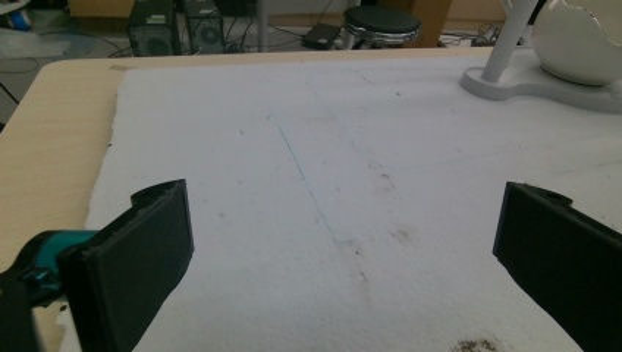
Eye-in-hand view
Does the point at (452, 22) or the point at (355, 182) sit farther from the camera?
The point at (452, 22)

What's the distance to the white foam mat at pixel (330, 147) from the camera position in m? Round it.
~0.26 metres

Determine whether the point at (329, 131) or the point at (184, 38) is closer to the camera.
The point at (329, 131)

